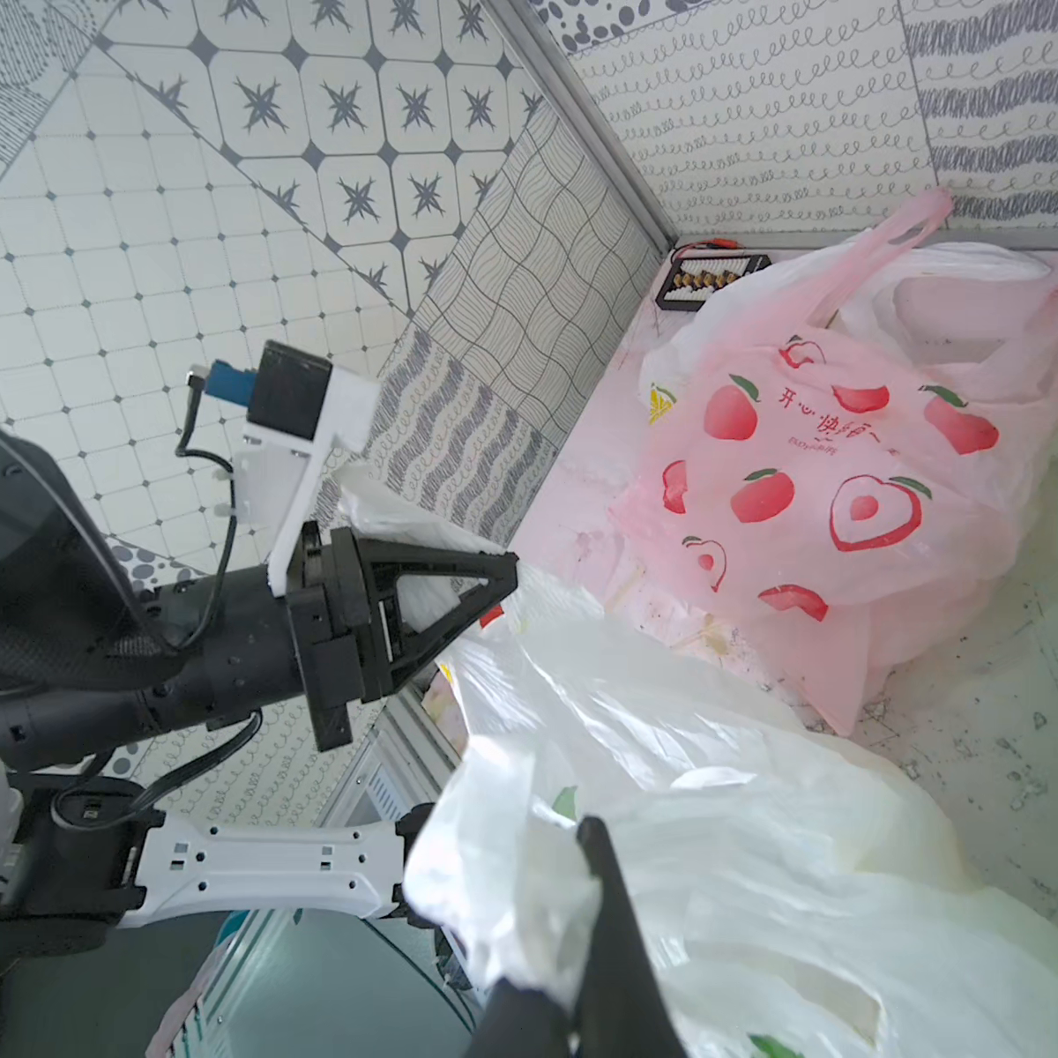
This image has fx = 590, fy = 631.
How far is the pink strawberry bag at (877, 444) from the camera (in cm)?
50.7
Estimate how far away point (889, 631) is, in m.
0.439
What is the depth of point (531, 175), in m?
0.752
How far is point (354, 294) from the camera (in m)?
0.661
